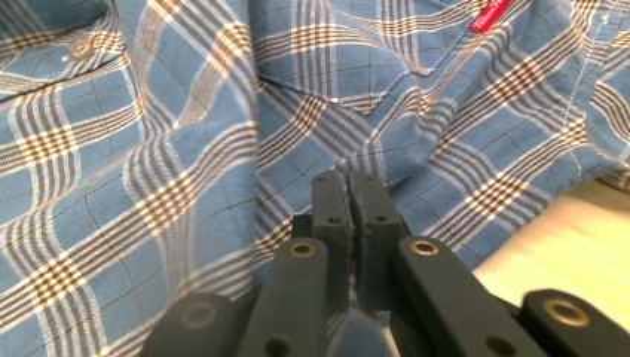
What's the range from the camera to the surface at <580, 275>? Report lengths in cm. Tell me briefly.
Depth: 11.4 cm.

